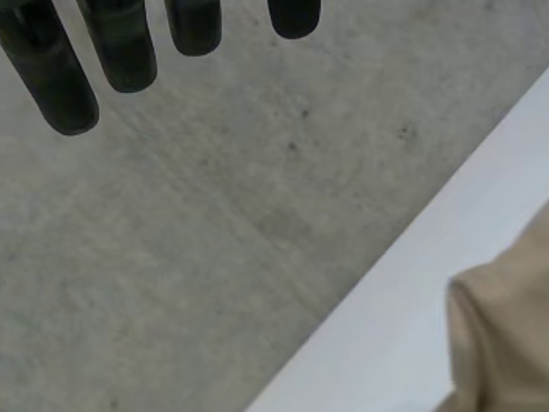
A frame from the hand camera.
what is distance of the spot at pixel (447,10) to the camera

Estimated at 73.3 cm.

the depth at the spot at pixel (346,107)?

Its depth is about 68.1 cm.

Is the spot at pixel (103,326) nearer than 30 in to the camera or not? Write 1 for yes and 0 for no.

1

